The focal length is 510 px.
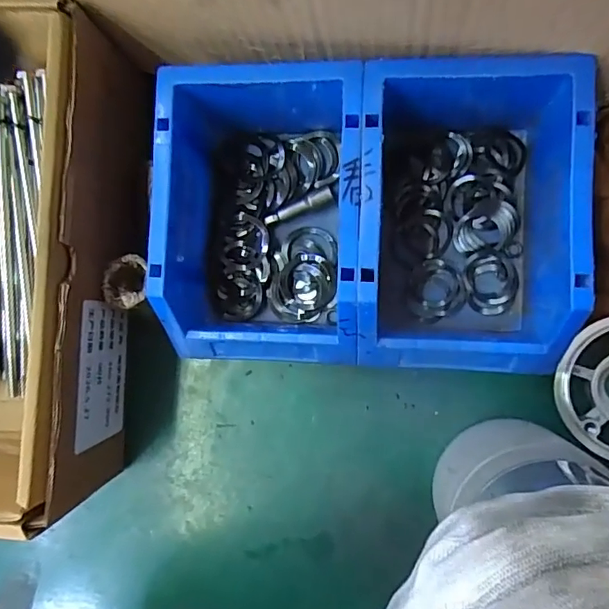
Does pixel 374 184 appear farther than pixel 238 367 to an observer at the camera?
No

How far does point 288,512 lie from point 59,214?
0.715ft

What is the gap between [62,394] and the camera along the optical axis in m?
0.253

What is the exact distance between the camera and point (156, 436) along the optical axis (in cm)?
33.8

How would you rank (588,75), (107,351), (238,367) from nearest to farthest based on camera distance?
(588,75) < (107,351) < (238,367)

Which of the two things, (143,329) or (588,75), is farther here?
(143,329)

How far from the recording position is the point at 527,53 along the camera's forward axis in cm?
24.8

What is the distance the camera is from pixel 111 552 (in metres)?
0.335

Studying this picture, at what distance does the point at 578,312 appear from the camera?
0.778 feet

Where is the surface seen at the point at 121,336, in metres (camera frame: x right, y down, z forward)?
(-0.114, 0.020, 0.319)

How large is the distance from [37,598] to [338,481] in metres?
0.214

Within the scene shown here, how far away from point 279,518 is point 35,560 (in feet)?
0.540

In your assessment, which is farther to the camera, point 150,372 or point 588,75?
point 150,372

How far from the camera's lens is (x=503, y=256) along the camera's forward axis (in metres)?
0.305

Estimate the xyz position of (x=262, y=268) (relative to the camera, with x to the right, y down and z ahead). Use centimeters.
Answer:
(-2.6, -2.3, 32.1)

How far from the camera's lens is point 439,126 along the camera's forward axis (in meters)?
0.308

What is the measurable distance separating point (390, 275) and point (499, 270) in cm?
6.4

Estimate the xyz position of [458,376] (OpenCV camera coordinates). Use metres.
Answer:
(0.094, 0.044, 0.313)

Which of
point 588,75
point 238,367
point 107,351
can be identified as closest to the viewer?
point 588,75

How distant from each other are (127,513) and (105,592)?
5.5cm

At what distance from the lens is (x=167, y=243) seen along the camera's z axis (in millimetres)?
264

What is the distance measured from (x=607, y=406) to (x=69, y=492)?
0.299 metres

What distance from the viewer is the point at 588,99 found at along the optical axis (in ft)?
0.777
